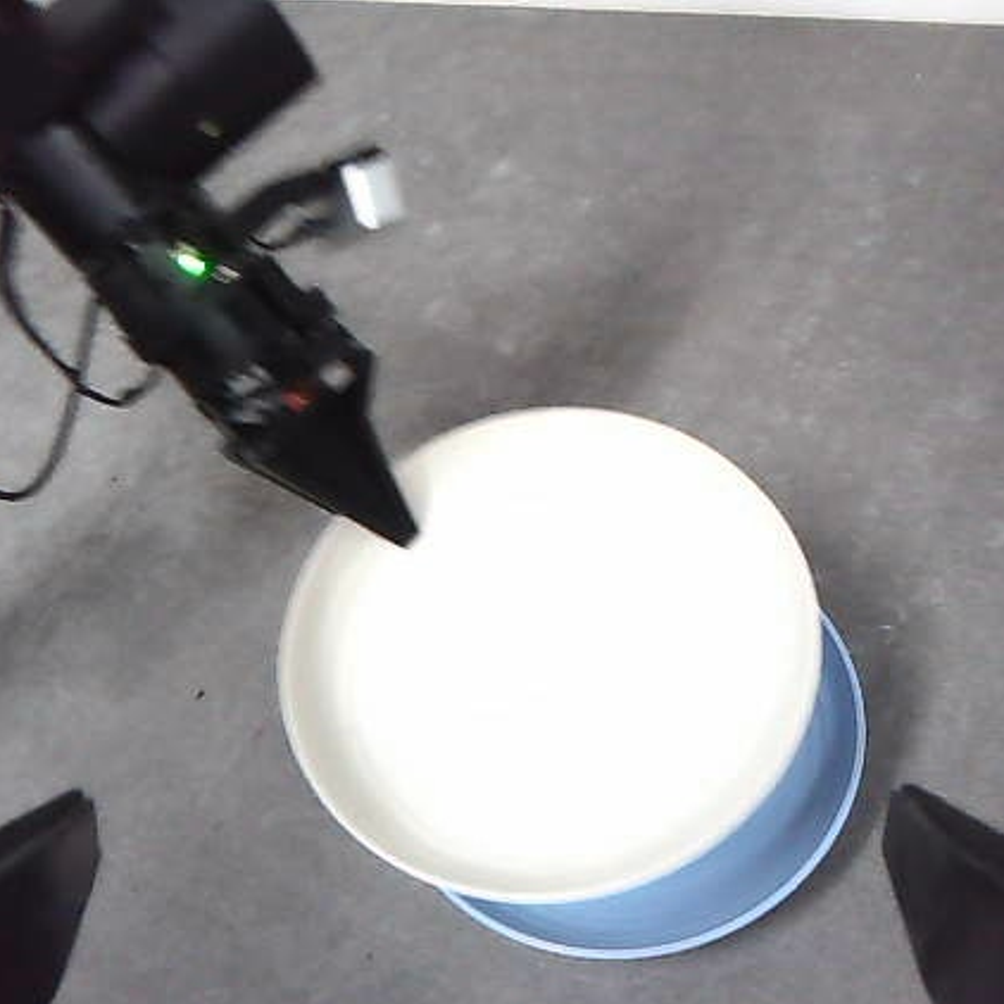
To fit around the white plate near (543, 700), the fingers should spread 18.3cm.
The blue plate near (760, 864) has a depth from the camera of 40.3cm.
